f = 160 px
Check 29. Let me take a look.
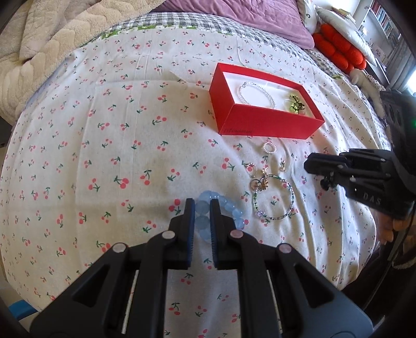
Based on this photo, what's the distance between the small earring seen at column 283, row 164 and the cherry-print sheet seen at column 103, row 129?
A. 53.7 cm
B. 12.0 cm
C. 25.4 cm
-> C.
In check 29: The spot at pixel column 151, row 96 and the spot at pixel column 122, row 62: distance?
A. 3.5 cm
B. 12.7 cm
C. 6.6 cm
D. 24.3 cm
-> B.
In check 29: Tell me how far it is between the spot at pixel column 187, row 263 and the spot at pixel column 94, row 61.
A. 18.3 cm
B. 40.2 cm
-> B.
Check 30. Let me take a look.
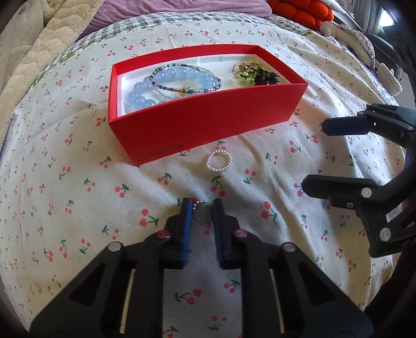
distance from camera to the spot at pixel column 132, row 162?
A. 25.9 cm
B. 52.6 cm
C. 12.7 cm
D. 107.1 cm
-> C.
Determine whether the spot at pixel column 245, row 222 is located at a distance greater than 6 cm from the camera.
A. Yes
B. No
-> A.
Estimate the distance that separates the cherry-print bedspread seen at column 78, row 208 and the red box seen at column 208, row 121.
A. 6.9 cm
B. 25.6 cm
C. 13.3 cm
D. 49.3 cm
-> C.
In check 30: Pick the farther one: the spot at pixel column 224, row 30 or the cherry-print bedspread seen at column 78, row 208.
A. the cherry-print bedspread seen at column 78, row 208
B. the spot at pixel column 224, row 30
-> B.
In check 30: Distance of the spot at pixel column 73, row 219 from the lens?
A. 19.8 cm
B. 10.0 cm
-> B.
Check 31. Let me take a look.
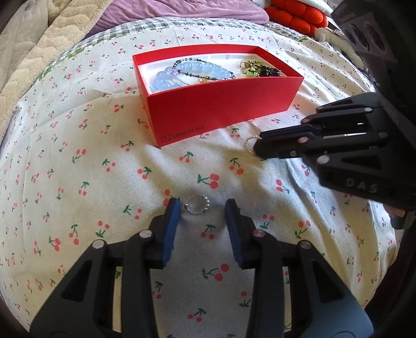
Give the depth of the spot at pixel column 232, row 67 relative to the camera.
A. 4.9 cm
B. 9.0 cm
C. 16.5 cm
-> C.
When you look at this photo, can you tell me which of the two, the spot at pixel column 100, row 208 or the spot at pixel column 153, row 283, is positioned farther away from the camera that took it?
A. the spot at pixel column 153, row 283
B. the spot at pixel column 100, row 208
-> B.
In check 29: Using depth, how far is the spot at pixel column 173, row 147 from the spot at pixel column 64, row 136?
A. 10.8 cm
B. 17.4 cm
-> B.
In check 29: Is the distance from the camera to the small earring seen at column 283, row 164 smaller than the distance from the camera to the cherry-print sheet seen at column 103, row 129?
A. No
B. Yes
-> A.
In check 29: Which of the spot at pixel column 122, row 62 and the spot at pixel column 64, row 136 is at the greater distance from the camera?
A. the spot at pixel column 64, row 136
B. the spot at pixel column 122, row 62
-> B.
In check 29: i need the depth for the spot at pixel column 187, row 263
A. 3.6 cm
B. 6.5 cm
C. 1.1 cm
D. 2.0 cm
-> B.
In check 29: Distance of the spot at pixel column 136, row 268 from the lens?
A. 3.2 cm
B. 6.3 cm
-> B.
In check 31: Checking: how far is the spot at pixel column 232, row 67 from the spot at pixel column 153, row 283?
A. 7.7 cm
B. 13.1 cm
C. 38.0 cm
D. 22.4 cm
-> D.
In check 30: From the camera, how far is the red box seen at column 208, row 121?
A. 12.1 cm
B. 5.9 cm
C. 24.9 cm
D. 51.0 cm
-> A.
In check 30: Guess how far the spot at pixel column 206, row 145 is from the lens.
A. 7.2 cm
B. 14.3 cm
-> B.
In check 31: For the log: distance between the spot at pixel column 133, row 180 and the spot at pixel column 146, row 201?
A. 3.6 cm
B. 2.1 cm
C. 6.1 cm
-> B.
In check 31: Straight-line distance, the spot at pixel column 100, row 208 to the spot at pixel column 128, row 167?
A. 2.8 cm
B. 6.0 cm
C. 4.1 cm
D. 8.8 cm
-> C.
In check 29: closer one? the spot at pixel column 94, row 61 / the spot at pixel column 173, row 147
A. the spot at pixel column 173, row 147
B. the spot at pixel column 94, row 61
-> A.
